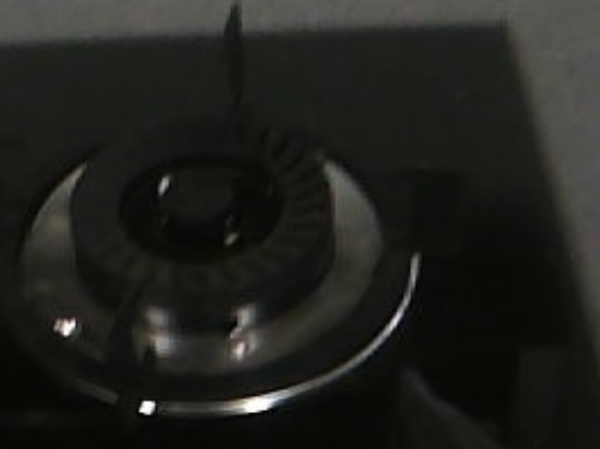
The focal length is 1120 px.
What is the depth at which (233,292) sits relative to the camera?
43.0 centimetres

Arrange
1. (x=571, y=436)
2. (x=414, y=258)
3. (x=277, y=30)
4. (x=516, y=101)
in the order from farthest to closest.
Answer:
(x=277, y=30), (x=516, y=101), (x=414, y=258), (x=571, y=436)

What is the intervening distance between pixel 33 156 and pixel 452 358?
224 mm

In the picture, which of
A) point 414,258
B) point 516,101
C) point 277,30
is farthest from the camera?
point 277,30

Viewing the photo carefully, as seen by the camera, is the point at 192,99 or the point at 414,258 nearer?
the point at 414,258

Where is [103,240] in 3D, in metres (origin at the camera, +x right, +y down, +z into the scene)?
(-0.079, 0.007, 0.448)

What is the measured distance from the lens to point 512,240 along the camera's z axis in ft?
1.612

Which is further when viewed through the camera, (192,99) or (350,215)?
(192,99)

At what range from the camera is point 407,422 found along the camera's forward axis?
0.364 ft

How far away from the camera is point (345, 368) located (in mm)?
435

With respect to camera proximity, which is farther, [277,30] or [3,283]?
[277,30]

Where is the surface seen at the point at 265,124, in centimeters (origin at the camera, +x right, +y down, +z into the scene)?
(-1.5, -4.5, 50.1)

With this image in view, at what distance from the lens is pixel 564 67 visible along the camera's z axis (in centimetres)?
58.5

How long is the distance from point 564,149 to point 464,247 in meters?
0.085

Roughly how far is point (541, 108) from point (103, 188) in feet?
0.721

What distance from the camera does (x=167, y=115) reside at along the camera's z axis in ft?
1.829

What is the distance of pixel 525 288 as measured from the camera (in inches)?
18.59

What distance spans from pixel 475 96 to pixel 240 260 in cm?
17.8

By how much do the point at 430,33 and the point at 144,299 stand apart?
249 millimetres

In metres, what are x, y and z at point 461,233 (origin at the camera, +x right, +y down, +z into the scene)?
(0.067, 0.004, 0.494)

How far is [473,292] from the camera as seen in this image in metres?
0.470

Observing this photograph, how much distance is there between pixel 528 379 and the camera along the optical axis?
43.9cm

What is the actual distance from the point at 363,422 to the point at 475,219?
4.67 inches
